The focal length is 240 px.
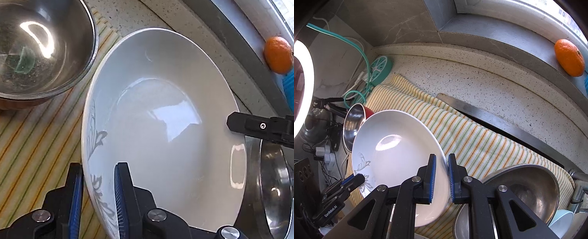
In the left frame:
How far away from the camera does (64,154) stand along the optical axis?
0.175m

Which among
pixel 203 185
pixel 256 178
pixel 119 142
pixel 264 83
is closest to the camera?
pixel 119 142

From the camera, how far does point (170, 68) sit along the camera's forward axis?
206 mm

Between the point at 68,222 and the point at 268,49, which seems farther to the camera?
the point at 268,49

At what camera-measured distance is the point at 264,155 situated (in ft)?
0.996

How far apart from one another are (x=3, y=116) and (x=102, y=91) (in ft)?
0.255

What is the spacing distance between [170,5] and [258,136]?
0.846 ft

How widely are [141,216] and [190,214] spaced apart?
11.6cm

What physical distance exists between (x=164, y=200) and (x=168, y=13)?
0.305 m

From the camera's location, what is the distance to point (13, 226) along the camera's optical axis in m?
0.065

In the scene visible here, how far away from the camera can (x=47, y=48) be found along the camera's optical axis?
166 mm

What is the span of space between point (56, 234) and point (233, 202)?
6.85 inches

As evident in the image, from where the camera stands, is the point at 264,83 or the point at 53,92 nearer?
the point at 53,92

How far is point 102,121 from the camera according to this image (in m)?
0.147

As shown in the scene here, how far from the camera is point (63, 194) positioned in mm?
91

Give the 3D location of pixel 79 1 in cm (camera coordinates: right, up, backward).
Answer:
(-4.7, 8.8, -15.7)

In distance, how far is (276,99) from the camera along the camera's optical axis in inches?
18.45

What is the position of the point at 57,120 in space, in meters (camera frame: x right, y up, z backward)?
(-0.070, -0.002, -0.179)

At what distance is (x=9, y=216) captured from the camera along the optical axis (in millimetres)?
136

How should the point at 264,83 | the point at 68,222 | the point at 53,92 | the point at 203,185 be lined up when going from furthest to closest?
the point at 264,83 > the point at 203,185 > the point at 53,92 > the point at 68,222

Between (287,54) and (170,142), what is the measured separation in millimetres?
351

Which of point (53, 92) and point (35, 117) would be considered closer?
point (53, 92)

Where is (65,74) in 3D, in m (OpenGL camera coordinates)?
(-0.055, 0.031, -0.154)
